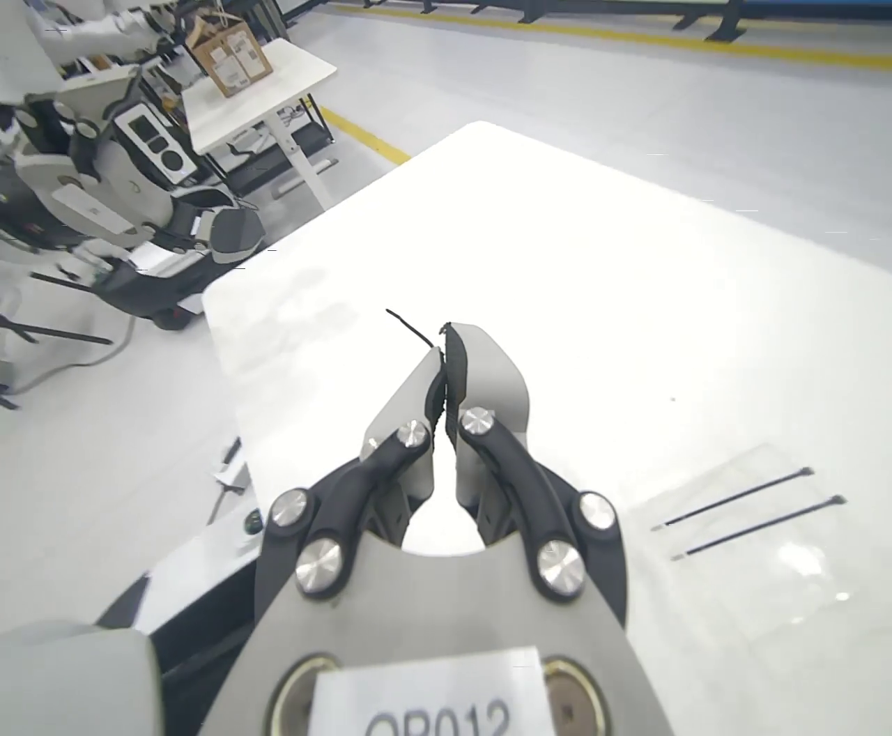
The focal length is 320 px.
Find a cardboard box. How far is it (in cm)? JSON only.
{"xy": [221, 42], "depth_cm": 114.4}
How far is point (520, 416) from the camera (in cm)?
9.5
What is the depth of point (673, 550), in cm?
22.0
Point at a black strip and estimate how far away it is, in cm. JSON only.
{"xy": [122, 612], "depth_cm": 60.3}
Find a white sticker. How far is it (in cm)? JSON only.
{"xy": [116, 223], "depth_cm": 23.9}
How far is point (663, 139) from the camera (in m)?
1.33
